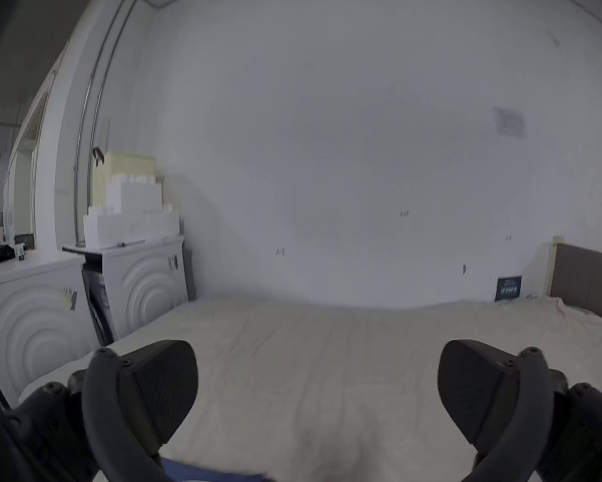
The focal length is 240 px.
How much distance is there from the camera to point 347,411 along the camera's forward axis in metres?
0.47

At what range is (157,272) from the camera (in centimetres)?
110.4

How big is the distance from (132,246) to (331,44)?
59.23 inches

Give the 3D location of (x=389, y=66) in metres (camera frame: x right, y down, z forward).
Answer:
(0.458, -0.932, 0.966)

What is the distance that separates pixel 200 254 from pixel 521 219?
6.254ft

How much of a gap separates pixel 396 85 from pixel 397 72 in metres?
0.09

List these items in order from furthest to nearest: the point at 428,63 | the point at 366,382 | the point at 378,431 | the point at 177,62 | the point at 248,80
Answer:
1. the point at 177,62
2. the point at 248,80
3. the point at 428,63
4. the point at 366,382
5. the point at 378,431

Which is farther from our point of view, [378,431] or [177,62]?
[177,62]

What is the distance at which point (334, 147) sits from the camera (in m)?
1.12

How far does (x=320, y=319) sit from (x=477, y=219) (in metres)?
0.92

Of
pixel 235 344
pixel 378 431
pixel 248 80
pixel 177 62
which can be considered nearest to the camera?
pixel 378 431

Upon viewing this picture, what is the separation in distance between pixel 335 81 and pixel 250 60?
0.59 meters

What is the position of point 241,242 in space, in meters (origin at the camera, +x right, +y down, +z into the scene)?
(-0.345, 0.011, 1.333)

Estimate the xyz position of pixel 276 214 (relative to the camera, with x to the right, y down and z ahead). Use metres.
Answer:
(-0.130, -0.142, 1.251)

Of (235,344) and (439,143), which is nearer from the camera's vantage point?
(235,344)

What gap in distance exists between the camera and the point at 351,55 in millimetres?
1009

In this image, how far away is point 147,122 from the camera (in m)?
1.46

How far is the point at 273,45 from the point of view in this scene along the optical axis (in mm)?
1115

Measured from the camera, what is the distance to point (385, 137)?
104.1 centimetres

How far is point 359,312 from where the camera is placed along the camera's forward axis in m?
1.04

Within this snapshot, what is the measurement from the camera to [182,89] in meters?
1.33

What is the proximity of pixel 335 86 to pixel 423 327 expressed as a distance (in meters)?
1.24

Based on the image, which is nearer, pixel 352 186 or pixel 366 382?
pixel 366 382
